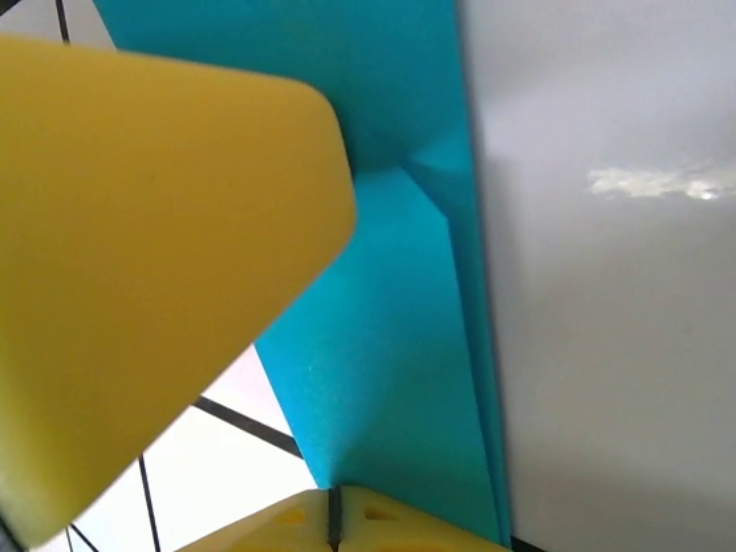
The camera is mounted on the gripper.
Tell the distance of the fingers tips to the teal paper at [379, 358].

0.035 meters

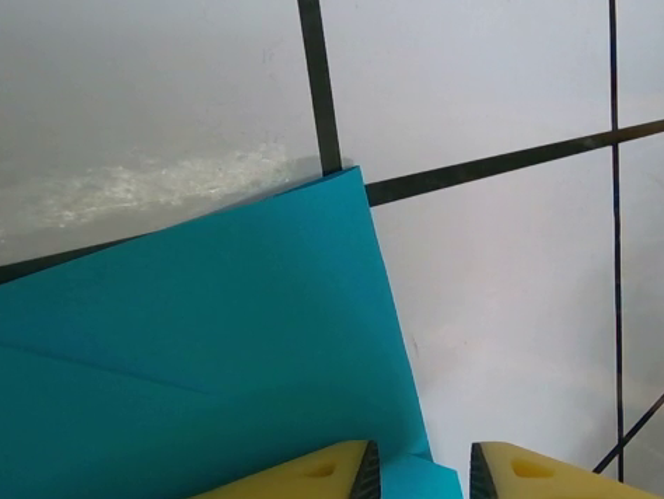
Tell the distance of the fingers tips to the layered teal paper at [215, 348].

0.041 meters

